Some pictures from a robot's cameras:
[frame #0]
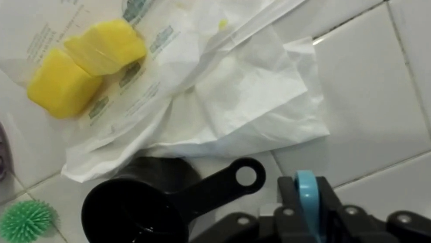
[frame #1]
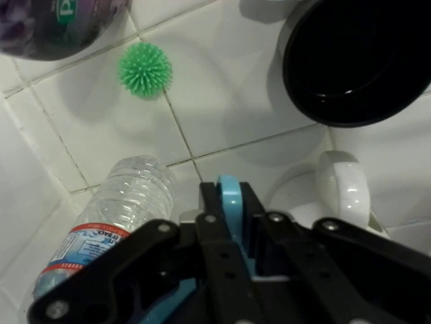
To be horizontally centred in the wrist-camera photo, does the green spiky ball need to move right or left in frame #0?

right

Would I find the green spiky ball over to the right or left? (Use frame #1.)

left

